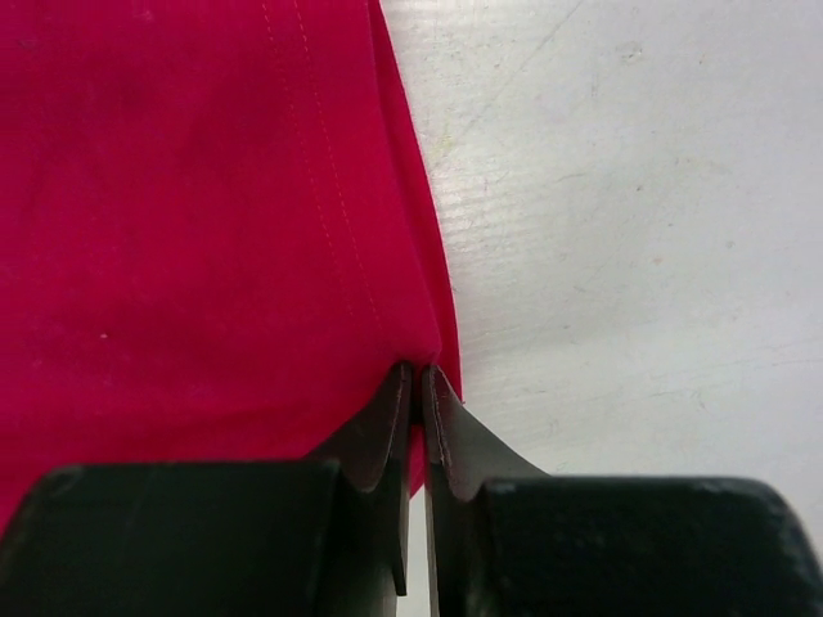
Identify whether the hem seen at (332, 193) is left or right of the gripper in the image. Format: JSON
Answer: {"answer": "left"}
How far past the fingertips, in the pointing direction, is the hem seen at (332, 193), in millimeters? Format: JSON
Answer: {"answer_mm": 32}
